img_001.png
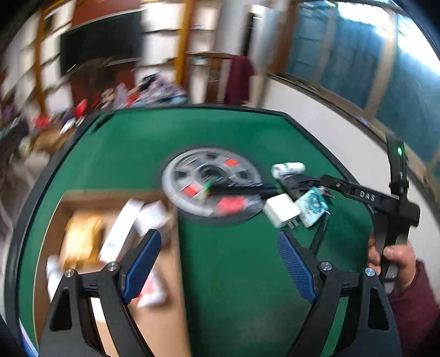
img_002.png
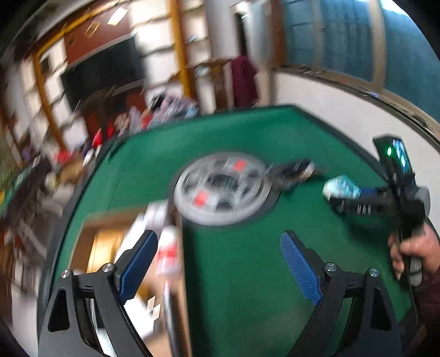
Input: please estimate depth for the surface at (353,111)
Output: About 86.2cm.
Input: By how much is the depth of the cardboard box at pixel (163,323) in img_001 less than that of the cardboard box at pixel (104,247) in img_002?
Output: 7.5cm.
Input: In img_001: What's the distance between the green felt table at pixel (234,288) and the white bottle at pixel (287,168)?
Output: About 25.8cm.
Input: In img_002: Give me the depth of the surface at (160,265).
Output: About 18.6cm.
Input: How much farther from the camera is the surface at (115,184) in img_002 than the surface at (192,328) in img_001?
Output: 24.3cm.
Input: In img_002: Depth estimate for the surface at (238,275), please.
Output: About 20.0cm.
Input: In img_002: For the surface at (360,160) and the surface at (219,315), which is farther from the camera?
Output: The surface at (360,160).
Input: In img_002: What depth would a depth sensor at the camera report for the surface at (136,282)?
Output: About 7.1cm.
